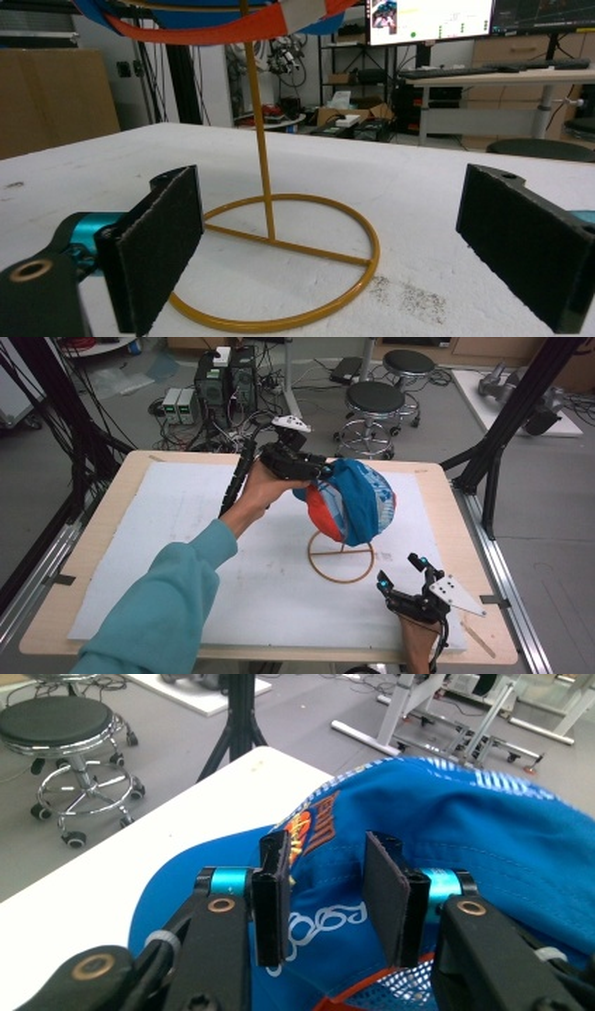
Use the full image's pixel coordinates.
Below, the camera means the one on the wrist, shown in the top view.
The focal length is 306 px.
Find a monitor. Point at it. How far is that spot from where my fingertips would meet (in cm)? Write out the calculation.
Where the fingertips would meet: at (321, 185), depth ≈ 11.2 cm
Monitor: at (429, 17), depth ≈ 141.2 cm
Forward = object depth - fingertip depth = 141.2 - 11.2 = 130.0 cm
Right of the fingertips ≈ 60.5 cm
Down from the fingertips ≈ -70.8 cm
Straight-line distance = √(forward² + right² + down²) = √(130.0² + 60.5² + (-70.8)²) = 159.9 cm
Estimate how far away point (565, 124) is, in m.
1.265
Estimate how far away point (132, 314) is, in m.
0.062
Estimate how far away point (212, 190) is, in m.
0.338
